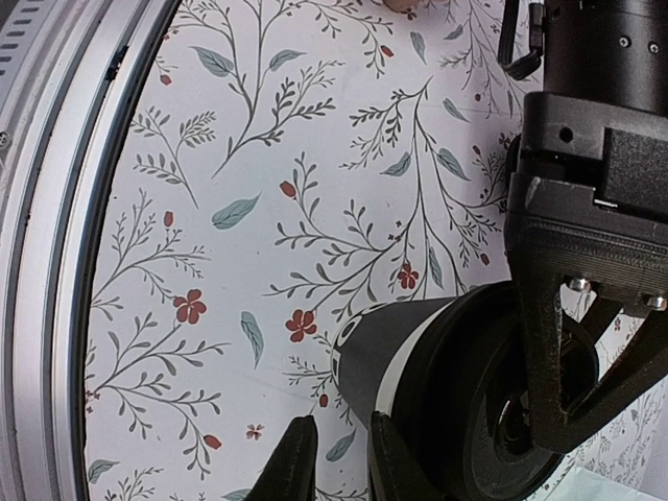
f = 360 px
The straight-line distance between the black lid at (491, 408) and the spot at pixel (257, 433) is 14.6cm.
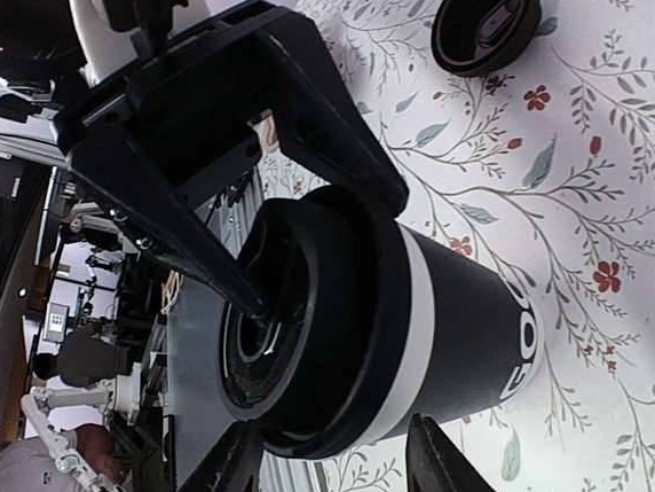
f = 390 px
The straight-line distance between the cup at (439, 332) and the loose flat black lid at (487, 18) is 22.3cm.
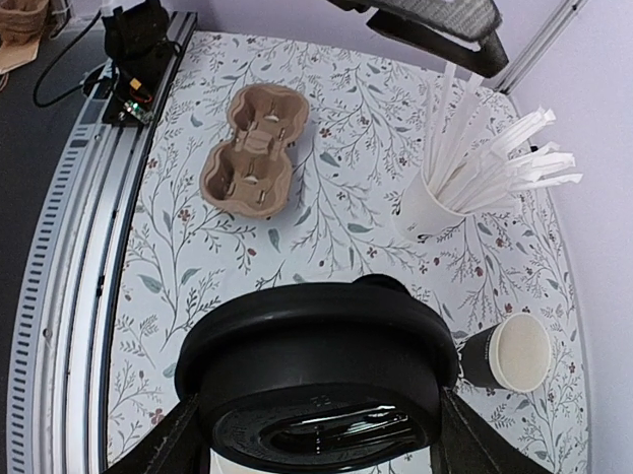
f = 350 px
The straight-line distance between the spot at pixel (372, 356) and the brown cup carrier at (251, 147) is 37.7cm.
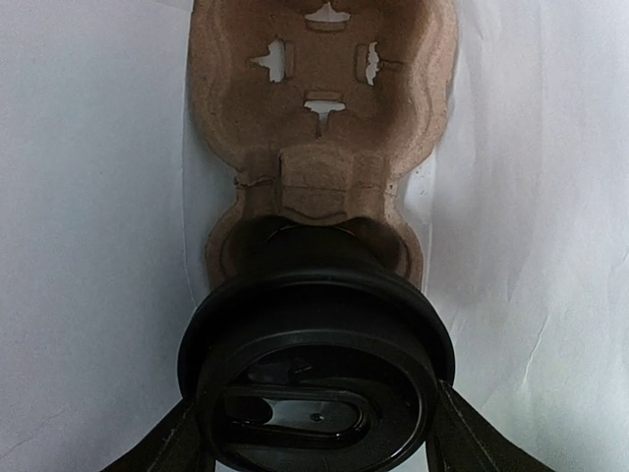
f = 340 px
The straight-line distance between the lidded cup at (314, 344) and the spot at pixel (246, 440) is 3.9cm.
